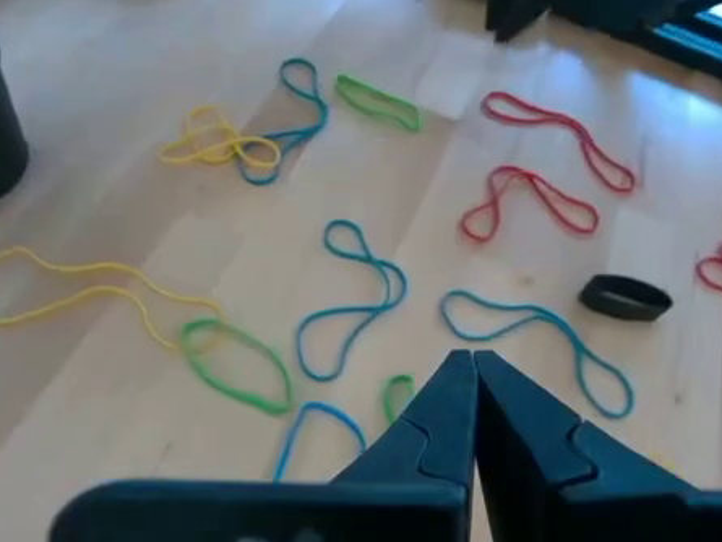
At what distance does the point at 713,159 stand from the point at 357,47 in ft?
1.06

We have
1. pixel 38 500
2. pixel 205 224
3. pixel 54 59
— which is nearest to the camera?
pixel 38 500

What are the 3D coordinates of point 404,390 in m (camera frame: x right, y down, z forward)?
(0.027, 0.071, 0.310)

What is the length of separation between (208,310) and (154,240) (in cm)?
6.1

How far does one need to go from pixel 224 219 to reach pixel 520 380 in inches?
11.77

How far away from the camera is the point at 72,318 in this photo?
315 millimetres

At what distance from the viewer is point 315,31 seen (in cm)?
45.8

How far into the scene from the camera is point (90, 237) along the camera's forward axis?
342mm

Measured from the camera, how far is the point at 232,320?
32.3 cm

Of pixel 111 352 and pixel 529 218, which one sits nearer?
pixel 111 352

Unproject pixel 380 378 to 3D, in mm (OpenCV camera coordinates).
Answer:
(12, 64, 312)

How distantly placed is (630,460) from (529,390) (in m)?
0.02

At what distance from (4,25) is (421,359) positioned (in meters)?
0.40

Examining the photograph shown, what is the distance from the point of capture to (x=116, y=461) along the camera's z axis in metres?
0.28

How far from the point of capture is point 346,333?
1.066 ft

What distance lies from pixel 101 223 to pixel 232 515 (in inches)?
13.83

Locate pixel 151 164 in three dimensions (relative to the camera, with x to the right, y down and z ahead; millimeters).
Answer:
(-142, -72, 374)

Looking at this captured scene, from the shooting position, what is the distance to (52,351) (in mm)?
305

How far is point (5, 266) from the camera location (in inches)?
12.89

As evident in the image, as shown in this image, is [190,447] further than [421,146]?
No

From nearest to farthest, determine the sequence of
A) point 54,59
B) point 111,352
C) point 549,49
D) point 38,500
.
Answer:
point 38,500, point 111,352, point 54,59, point 549,49

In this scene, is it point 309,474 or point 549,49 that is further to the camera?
point 549,49

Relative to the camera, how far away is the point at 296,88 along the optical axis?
423 millimetres
